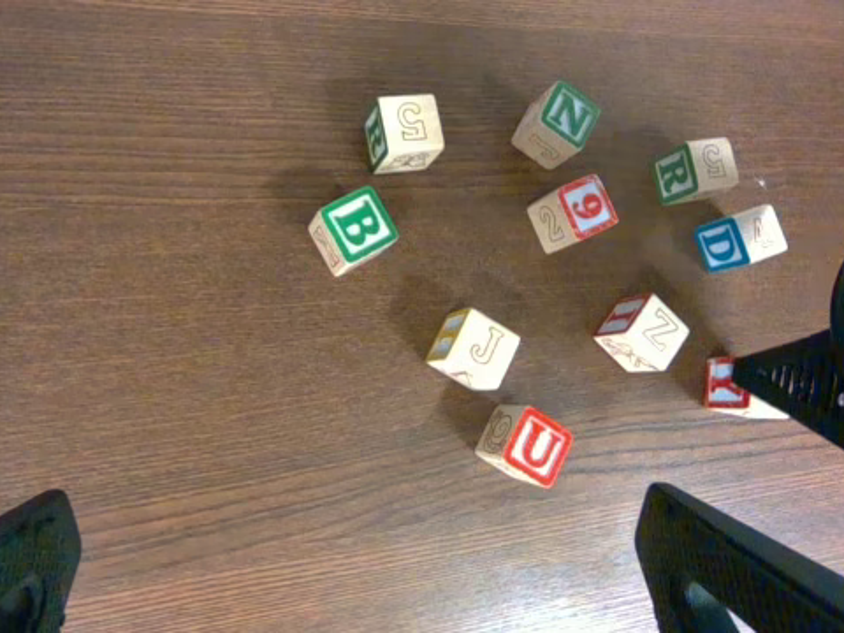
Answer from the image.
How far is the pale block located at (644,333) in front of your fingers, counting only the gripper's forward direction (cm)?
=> 19.9 cm
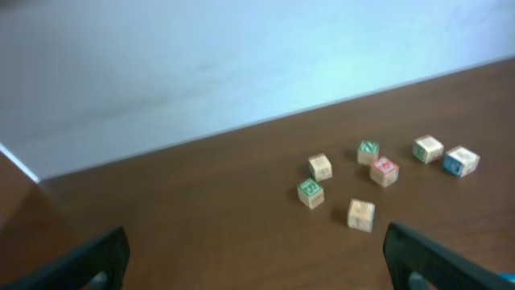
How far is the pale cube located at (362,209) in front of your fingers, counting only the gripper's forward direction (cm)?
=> 22.7 cm
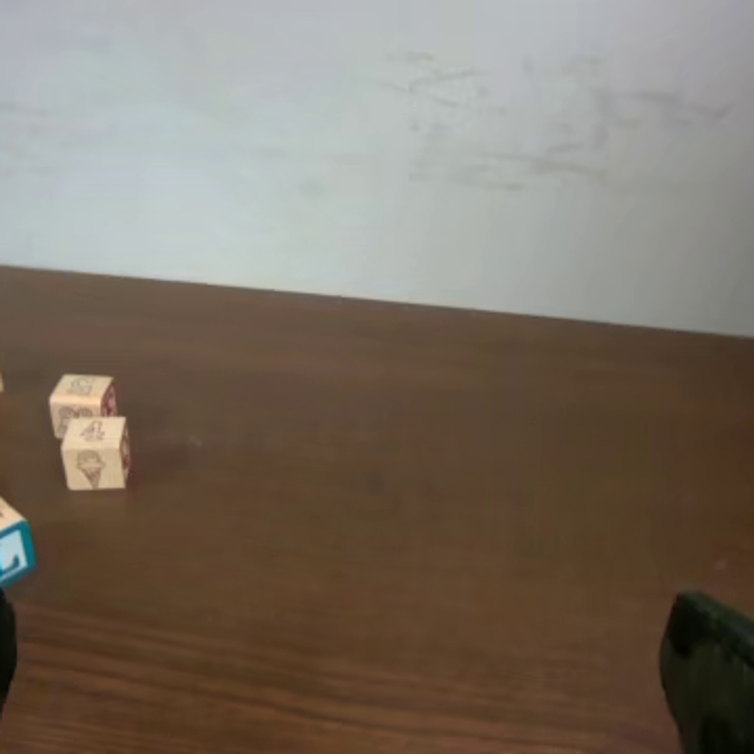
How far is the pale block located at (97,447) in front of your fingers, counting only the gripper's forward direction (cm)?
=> 24.1 cm
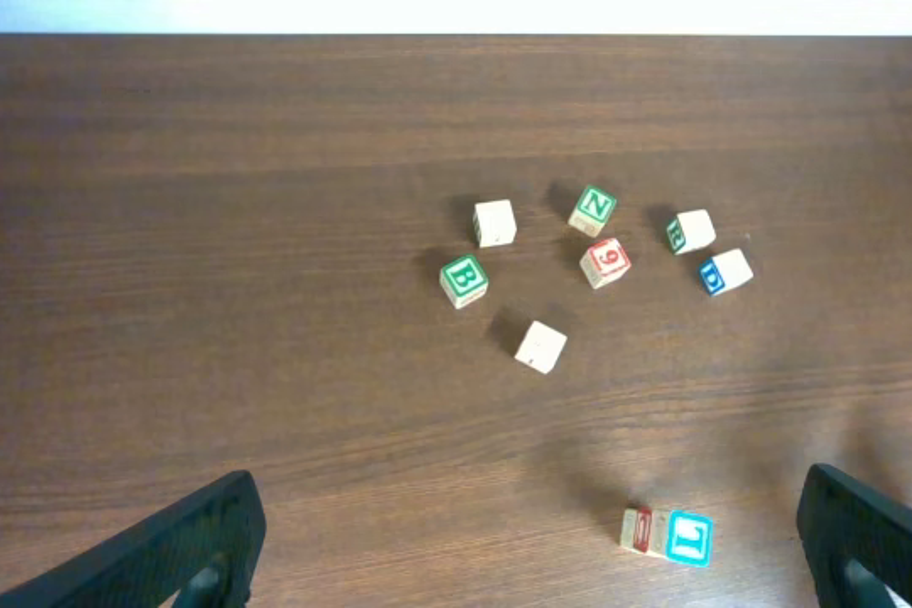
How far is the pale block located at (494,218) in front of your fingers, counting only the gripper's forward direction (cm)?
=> 38.6 cm
